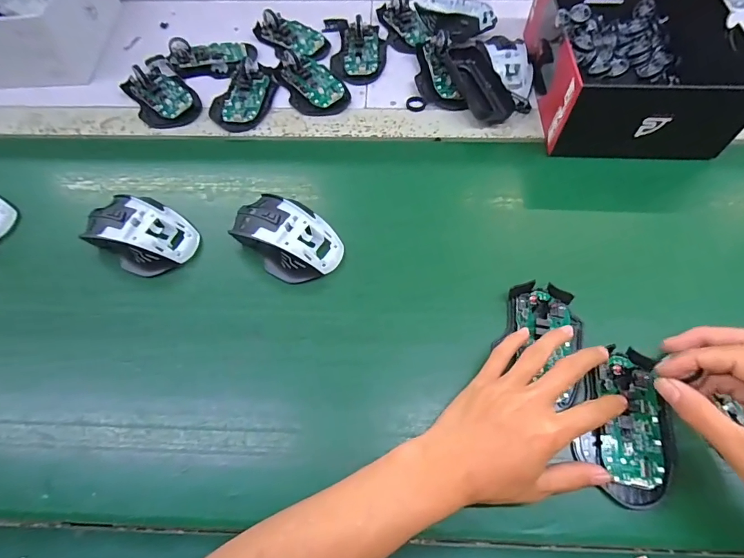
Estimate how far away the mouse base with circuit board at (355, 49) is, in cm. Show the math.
Opposite edges: (358, 14), (358, 85)
Actual size ≈ 9.7 cm
Size in pixels = 85 - 14 = 71 px
Focal length ≈ 400 px
Distance from the camera = focal length × actual size / size in pixels = 400 × 9.7 / 71 = 54.6 cm
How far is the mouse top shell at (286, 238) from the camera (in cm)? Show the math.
Opposite edges: (252, 203), (325, 275)
Actual size ≈ 10.2 cm
Size in pixels = √((325 - 252)² + (275 - 203)²) = 103 px
Distance from the camera = focal length × actual size / size in pixels = 400 × 10.2 / 103 = 39.6 cm
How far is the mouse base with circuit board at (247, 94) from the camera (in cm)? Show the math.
Opposite edges: (269, 68), (225, 130)
Actual size ≈ 9.6 cm
Size in pixels = √((269 - 225)² + (130 - 68)²) = 76 px
Distance from the camera = focal length × actual size / size in pixels = 400 × 9.6 / 76 = 50.5 cm
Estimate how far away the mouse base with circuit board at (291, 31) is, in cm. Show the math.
Opposite edges: (256, 22), (327, 53)
Actual size ≈ 10.9 cm
Size in pixels = √((327 - 256)² + (53 - 22)²) = 77 px
Distance from the camera = focal length × actual size / size in pixels = 400 × 10.9 / 77 = 56.6 cm
